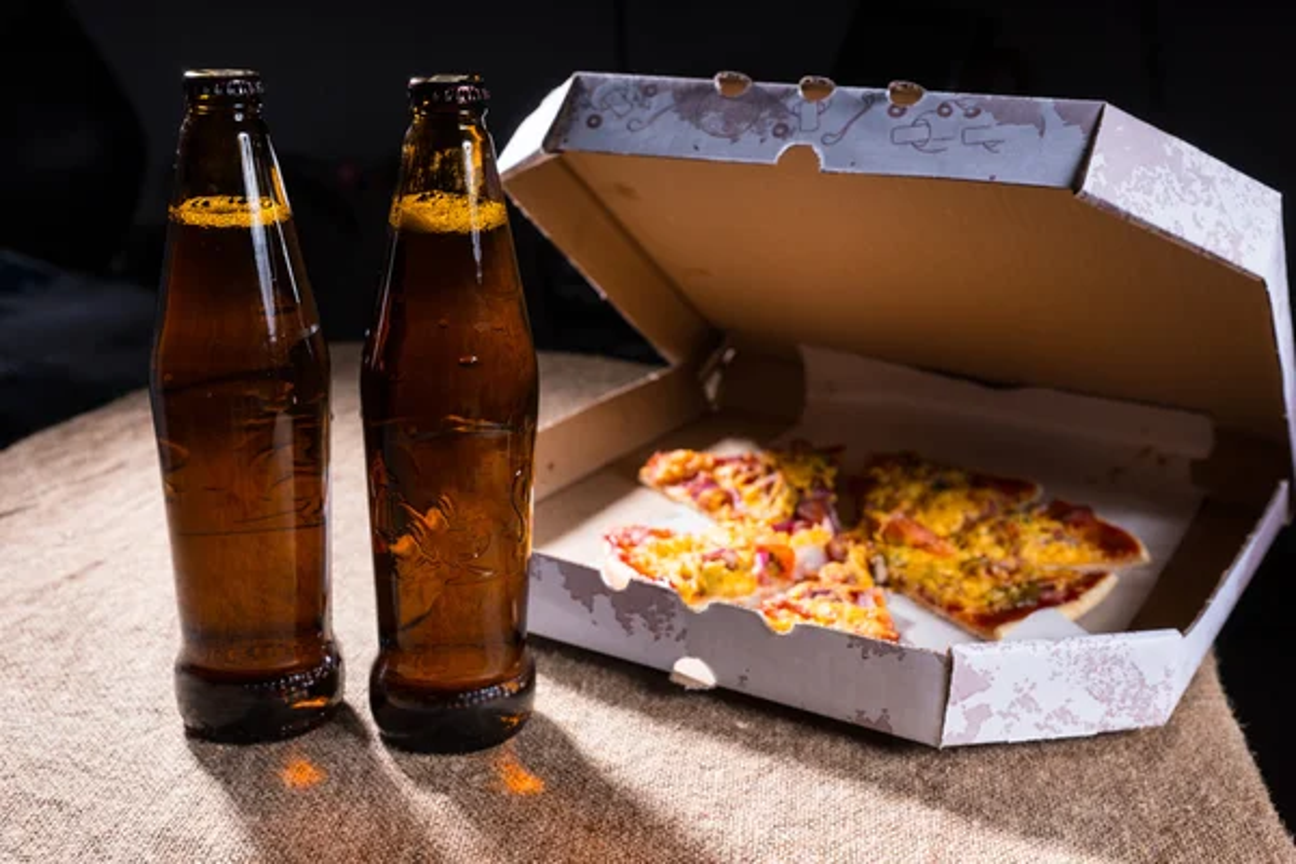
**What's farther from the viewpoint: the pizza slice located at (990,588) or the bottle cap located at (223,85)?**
the pizza slice

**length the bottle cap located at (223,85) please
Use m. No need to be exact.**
approximately 0.03 m

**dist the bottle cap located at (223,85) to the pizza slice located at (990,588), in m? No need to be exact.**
approximately 0.40 m

